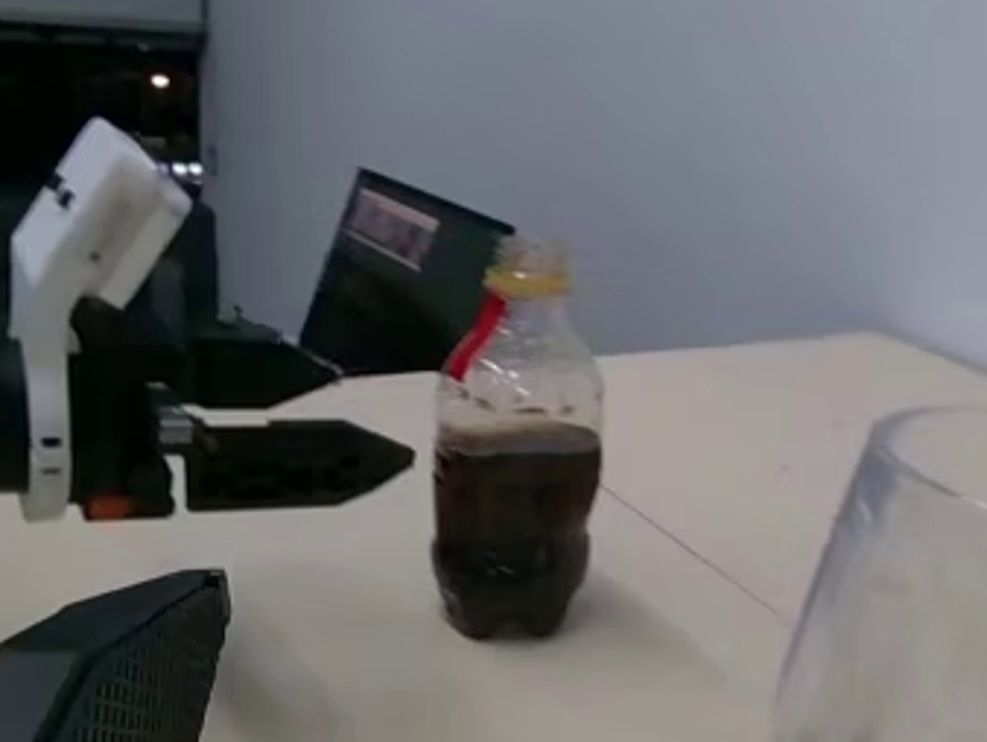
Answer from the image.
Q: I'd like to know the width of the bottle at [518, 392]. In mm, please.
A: ~60 millimetres
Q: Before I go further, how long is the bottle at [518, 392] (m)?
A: ~0.147 metres
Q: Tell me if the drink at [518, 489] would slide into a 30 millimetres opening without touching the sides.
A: no
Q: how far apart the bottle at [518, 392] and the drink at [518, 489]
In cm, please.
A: ~3.4 centimetres
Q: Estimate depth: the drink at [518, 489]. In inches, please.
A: ~16.3 inches
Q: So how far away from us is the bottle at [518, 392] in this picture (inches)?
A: ~16.2 inches
